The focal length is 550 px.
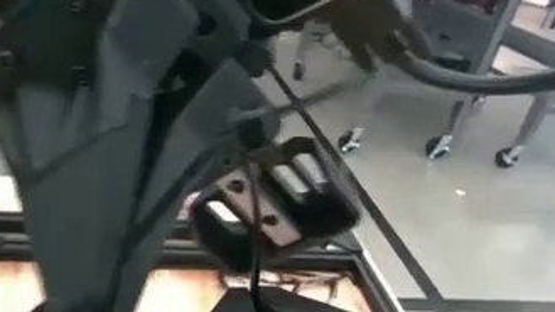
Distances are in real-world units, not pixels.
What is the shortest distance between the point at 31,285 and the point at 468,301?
1.96 meters

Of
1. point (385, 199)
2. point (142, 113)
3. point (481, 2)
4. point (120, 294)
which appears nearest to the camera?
point (120, 294)

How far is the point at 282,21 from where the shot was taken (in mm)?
164

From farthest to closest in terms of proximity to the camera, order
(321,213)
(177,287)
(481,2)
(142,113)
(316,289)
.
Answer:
1. (481,2)
2. (316,289)
3. (177,287)
4. (321,213)
5. (142,113)

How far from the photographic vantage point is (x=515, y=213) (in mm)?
2941

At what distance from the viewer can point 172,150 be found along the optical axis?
126mm

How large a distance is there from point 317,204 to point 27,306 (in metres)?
0.45

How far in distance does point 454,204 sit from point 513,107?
1855 millimetres

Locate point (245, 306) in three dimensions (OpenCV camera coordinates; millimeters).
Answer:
(-6, 26, 91)

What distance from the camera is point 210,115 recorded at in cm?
13.9

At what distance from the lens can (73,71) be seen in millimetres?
124

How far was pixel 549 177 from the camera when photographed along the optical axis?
3.45 m

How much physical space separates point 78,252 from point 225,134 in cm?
5.8

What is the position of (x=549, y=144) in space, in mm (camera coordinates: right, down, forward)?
(1772, -61, 3924)

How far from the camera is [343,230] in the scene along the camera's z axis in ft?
0.64

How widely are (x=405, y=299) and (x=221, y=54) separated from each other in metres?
2.10

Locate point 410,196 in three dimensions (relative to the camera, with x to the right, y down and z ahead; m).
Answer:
(0.654, 0.211, 2.853)

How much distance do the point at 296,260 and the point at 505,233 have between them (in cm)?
232.3

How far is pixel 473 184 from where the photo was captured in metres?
3.14

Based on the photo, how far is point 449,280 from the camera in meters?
2.27

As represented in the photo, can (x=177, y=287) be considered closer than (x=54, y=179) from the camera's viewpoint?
No

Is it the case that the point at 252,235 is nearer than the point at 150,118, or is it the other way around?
the point at 150,118

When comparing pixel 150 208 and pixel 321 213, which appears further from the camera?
pixel 321 213
